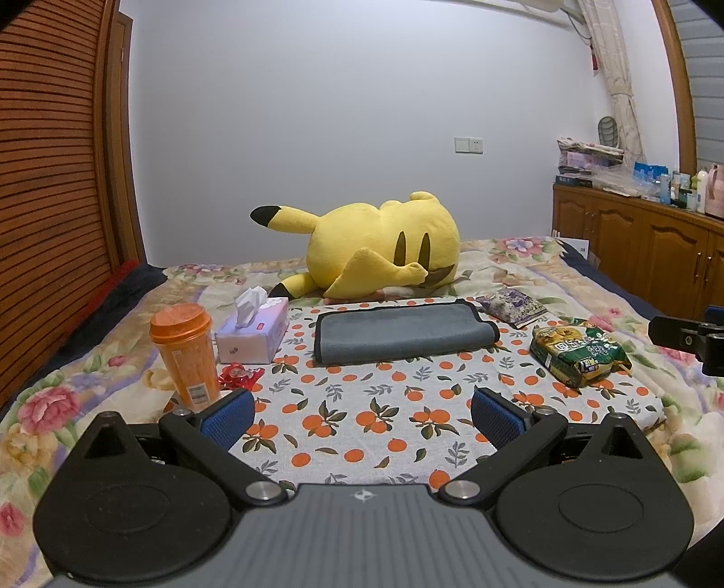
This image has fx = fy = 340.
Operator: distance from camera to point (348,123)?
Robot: 1.62 m
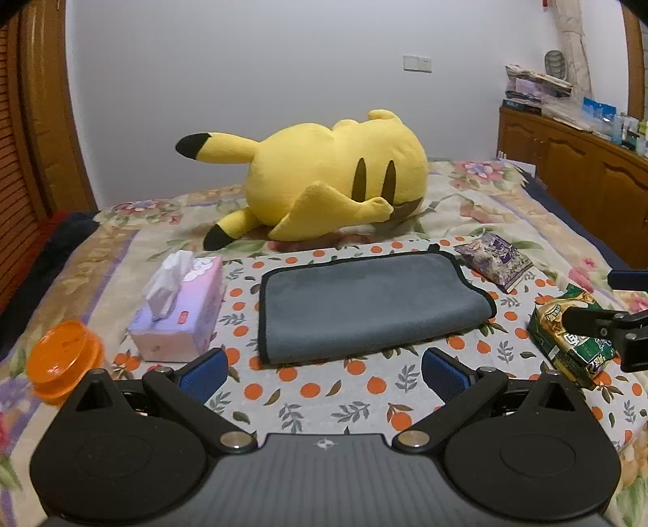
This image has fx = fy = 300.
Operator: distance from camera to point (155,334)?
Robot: 0.31 m
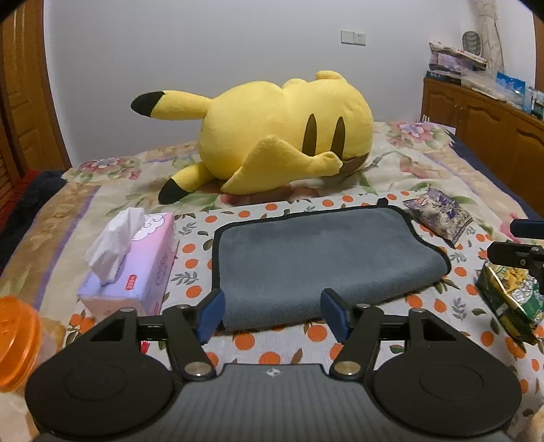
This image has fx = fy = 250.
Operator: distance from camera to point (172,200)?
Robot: 0.51 m
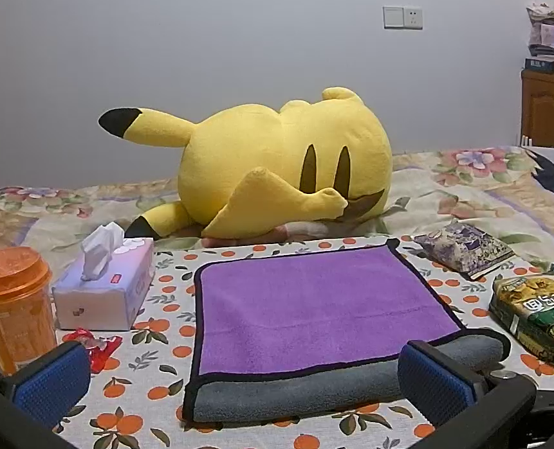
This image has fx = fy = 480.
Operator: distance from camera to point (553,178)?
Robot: 1.07 m
